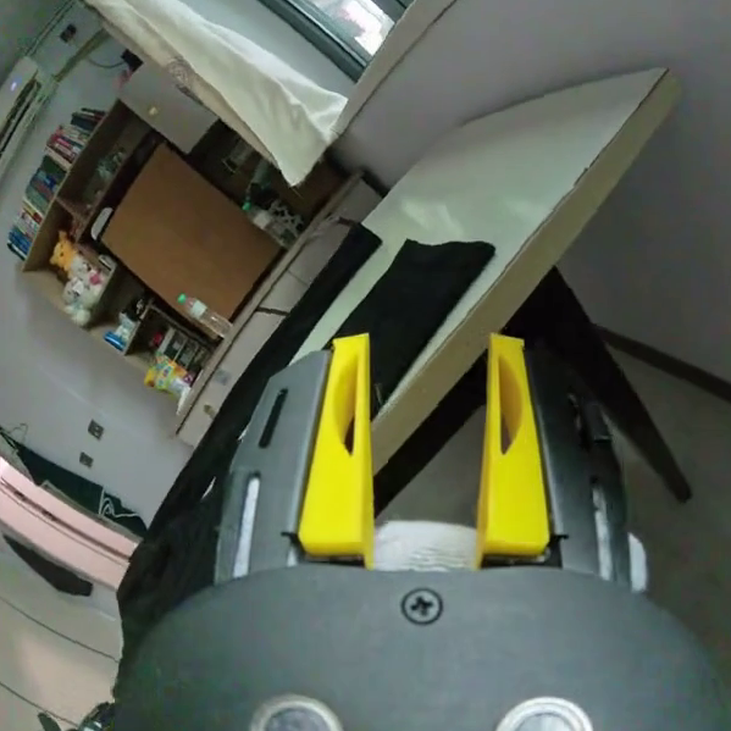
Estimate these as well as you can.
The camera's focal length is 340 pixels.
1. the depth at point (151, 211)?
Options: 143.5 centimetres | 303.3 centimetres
143.5 centimetres
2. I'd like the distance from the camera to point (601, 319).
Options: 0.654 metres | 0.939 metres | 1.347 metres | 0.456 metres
0.939 metres
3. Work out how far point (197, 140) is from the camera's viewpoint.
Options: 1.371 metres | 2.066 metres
1.371 metres
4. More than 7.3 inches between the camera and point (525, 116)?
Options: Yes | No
Yes
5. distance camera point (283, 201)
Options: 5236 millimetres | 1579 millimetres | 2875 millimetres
1579 millimetres
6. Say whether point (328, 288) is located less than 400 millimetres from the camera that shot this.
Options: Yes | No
No
